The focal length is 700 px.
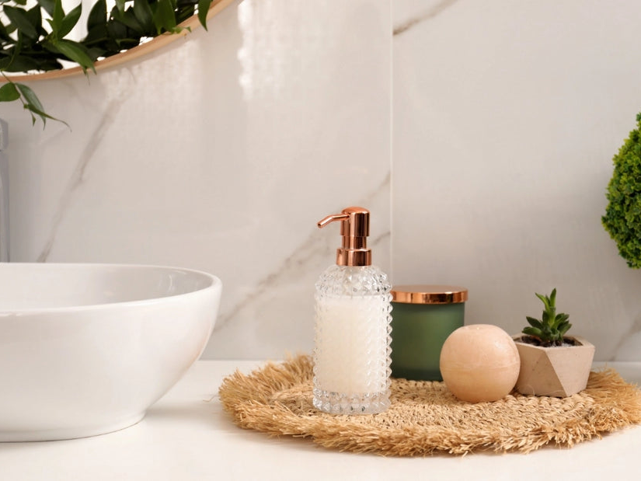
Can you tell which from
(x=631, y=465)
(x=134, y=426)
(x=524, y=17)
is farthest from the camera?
(x=524, y=17)

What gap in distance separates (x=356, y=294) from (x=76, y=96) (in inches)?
20.1

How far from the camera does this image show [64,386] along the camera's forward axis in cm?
56

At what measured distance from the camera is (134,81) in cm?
93

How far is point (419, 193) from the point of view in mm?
919

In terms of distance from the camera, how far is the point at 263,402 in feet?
2.25

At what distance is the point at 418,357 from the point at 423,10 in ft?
1.48

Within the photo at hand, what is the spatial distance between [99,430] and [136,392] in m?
0.05

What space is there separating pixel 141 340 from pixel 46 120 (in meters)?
0.48

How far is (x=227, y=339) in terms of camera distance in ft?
3.09

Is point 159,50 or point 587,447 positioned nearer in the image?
point 587,447

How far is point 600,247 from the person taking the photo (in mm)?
908

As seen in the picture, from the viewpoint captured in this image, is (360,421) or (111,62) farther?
(111,62)

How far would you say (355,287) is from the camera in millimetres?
669

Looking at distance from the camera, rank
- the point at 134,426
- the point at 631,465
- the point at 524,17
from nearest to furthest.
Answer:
the point at 631,465
the point at 134,426
the point at 524,17

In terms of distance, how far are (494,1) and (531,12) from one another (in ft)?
0.16

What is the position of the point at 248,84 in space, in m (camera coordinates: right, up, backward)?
(-0.10, 0.21, -0.92)

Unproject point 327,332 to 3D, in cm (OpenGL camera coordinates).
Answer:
(1, -9, -67)

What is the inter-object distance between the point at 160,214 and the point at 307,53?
11.4 inches

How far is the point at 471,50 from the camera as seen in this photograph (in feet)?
2.96

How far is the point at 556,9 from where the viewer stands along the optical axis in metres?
0.90

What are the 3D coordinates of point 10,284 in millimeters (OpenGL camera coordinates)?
(-370, -53, -842)

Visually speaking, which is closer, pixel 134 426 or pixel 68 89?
pixel 134 426
